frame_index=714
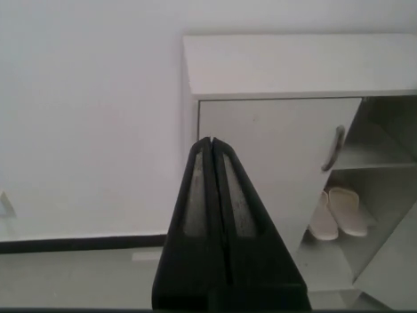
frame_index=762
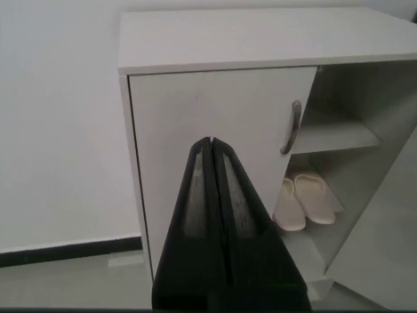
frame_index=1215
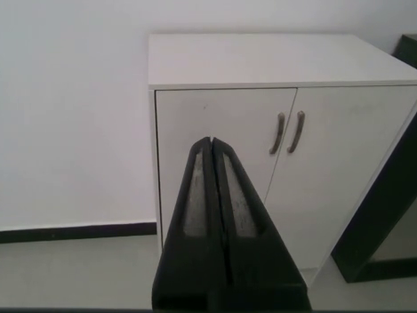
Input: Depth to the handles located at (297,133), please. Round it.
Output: 25 inches from the camera.
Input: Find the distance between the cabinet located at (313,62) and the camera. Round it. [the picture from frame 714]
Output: That's 22 inches.
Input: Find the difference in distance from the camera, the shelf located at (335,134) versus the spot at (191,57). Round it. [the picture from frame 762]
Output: Something like 13 inches.
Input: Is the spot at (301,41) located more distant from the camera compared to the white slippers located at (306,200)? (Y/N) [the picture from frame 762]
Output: N
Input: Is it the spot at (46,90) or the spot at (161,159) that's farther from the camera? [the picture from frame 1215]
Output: The more distant is the spot at (46,90).
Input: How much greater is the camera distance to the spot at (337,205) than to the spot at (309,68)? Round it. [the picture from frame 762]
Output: Looks like 17 inches.
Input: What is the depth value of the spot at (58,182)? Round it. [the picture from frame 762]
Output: It's roughly 33 inches from the lens.
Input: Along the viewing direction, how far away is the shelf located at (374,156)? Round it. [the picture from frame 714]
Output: About 30 inches from the camera.
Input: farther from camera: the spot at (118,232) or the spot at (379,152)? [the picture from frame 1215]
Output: The spot at (118,232) is deeper.
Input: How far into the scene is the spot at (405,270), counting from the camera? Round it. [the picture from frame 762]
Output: It's about 31 inches away.
